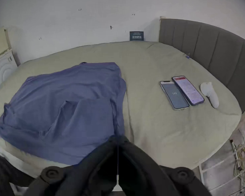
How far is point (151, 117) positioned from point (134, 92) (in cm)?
11.0

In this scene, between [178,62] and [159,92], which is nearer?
[159,92]

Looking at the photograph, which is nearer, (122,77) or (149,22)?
(122,77)

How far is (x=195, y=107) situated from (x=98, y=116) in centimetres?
31.6

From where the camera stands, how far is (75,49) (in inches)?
33.89

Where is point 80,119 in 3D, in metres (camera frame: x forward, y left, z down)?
(0.217, 0.105, 0.055)

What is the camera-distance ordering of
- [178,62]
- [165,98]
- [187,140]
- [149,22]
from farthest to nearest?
[149,22]
[178,62]
[165,98]
[187,140]

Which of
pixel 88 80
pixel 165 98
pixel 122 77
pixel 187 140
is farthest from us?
pixel 122 77

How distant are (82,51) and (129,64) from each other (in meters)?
0.533

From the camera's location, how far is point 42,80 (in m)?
0.369

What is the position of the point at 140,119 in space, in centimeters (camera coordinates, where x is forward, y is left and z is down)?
(25.2, -4.9, 5.9)

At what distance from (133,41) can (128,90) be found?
946 millimetres

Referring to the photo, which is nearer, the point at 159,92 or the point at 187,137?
the point at 187,137

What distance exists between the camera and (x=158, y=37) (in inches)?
39.50

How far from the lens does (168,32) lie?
0.716m

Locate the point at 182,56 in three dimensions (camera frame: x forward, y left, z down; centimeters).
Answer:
(52.4, -41.6, -27.7)

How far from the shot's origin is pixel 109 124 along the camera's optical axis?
219mm

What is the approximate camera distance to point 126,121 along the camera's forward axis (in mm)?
247

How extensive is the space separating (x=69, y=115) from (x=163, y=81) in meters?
0.361

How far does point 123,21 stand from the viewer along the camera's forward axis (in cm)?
85.7

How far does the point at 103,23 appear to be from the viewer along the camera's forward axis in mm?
842

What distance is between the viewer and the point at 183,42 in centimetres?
55.3

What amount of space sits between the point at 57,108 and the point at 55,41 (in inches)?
45.77
